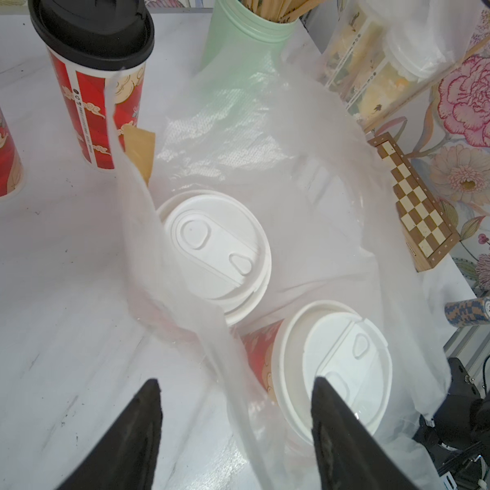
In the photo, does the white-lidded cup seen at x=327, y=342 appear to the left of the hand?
no
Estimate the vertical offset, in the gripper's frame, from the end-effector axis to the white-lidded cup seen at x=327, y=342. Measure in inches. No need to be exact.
down: 2 inches
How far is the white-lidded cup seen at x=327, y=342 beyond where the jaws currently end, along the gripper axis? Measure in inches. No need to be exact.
3 inches
